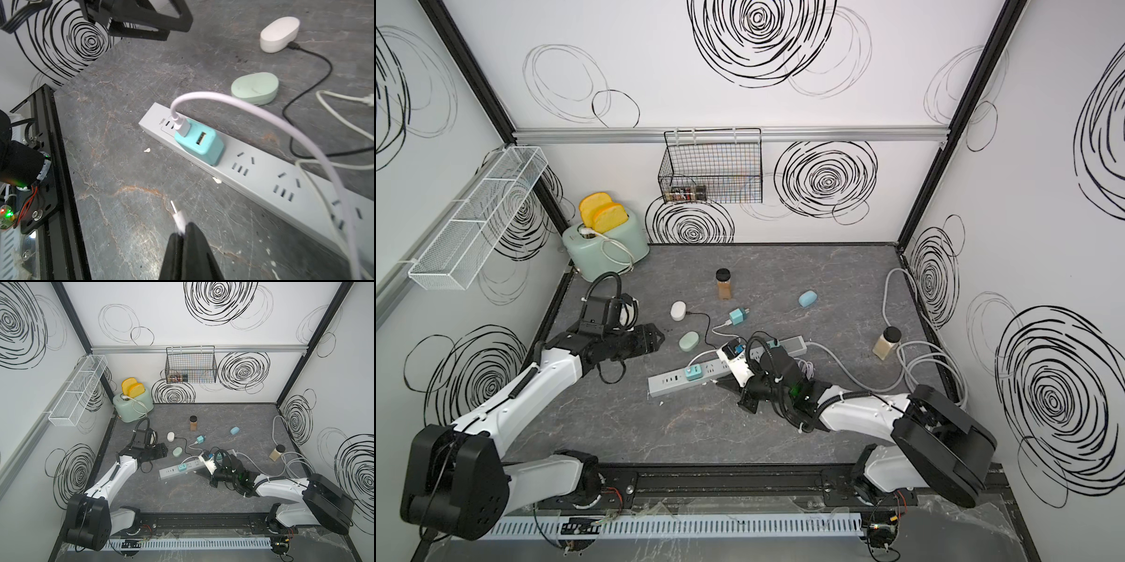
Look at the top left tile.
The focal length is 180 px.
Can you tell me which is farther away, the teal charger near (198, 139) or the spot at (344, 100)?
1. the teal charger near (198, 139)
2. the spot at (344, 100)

2.

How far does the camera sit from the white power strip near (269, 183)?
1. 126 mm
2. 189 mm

2.

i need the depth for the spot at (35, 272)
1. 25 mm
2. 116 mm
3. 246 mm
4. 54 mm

3.

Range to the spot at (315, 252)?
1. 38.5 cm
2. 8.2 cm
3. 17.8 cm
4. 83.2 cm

3.

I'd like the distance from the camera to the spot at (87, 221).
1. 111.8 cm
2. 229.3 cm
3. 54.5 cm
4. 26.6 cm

4.

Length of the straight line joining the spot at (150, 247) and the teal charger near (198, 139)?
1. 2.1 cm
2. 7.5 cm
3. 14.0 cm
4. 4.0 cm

3.

